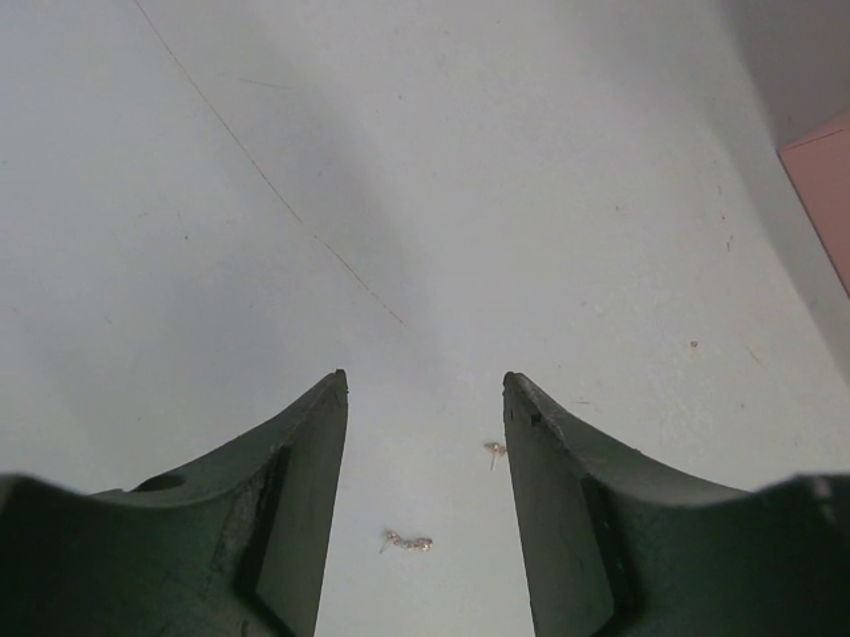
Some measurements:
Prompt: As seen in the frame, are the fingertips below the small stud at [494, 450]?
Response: no

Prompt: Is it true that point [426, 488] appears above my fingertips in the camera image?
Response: no

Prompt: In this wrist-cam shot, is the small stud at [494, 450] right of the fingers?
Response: yes

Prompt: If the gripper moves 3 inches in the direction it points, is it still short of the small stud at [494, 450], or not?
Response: no

